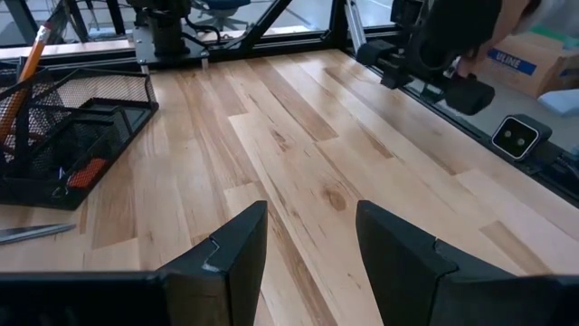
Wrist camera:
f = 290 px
Compared with pixel [287, 247], is pixel [300, 118] farther from the camera? -> Yes.
In terms of distance to the camera, which is greater: pixel [178, 73] or pixel [550, 83]? -> Pixel [550, 83].
Out of pixel [348, 108] and pixel [293, 292], which is closer in? -> Pixel [293, 292].
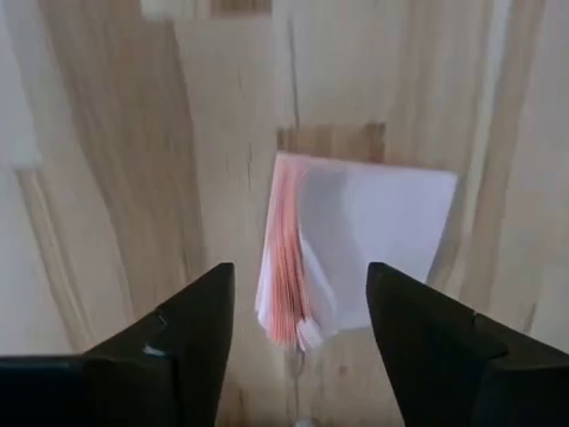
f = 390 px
Compared with pixel [438, 371], is pixel [314, 38] farther from the camera? -> Yes.
In terms of distance to the camera, which is greater: pixel [438, 402] or pixel [384, 171]? -> Pixel [384, 171].
Out of pixel [381, 217] and pixel [0, 31], which is closer in? -> Pixel [0, 31].
